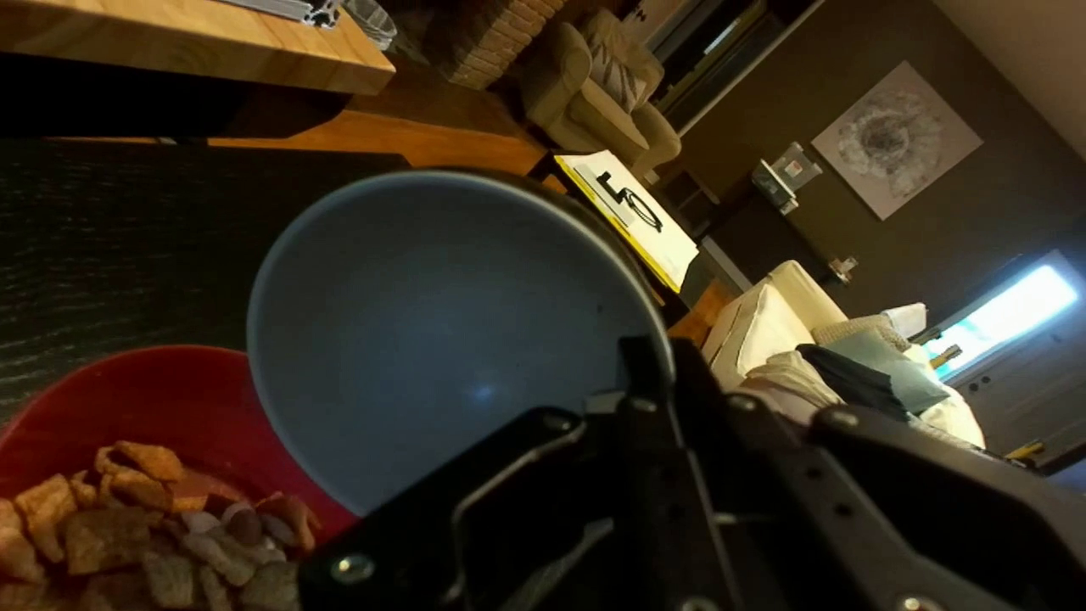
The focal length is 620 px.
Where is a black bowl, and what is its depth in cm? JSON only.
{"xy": [450, 331], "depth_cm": 20.0}
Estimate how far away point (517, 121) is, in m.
4.081
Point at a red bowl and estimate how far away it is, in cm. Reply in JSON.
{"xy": [162, 390], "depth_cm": 20.6}
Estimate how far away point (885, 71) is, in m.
4.607
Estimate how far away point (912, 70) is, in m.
4.545
